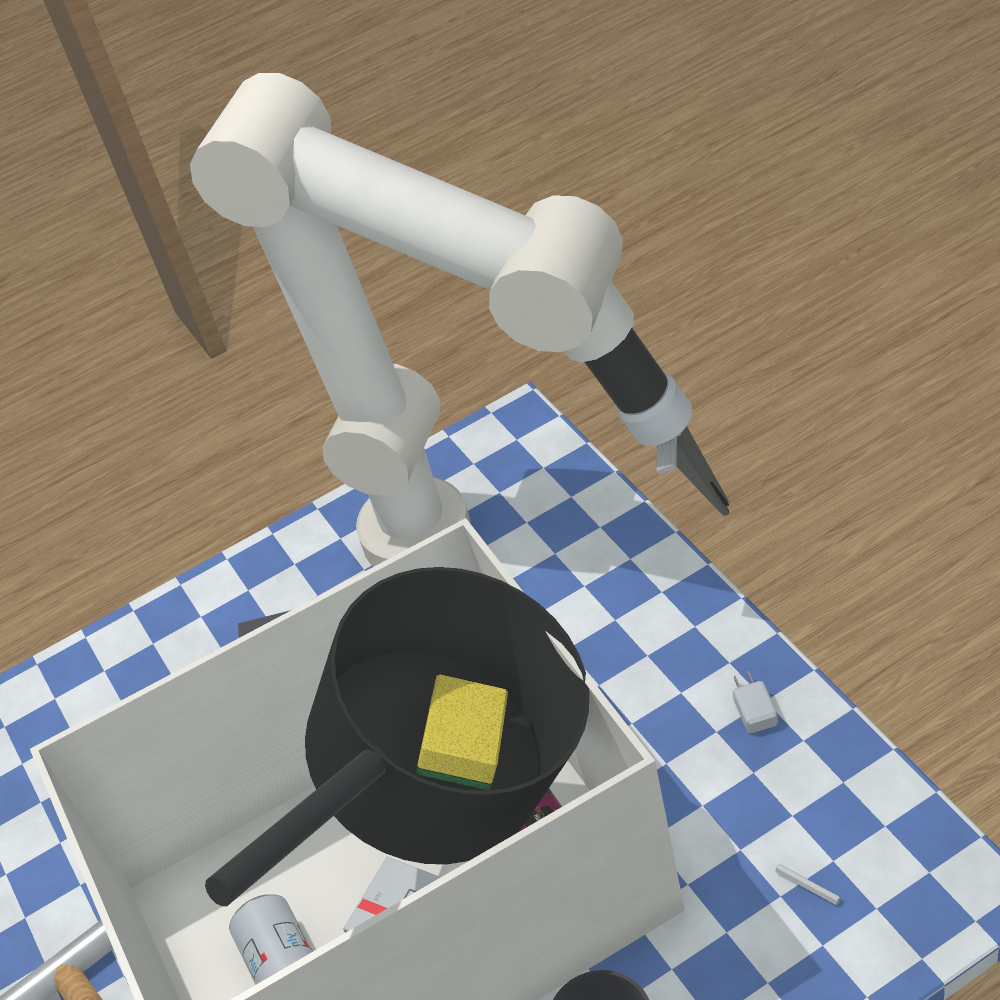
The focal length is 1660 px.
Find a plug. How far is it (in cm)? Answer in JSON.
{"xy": [755, 706], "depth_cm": 146.7}
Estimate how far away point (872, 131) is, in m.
3.356
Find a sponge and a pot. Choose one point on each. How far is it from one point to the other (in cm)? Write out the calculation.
Sponge: at (463, 732), depth ≈ 128.6 cm
Pot: at (393, 714), depth ≈ 133.5 cm
Offset in the image plane ≈ 5.8 cm
Depth offset = 133.5 − 128.6 = 4.9 cm
Straight-line distance = √(offset in the image plane² + depth offset²) = √(5.8² + 4.9²) = 7.6 cm
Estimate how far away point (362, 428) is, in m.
1.537
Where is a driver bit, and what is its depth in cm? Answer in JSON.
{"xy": [808, 884], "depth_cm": 135.6}
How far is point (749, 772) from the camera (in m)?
1.446
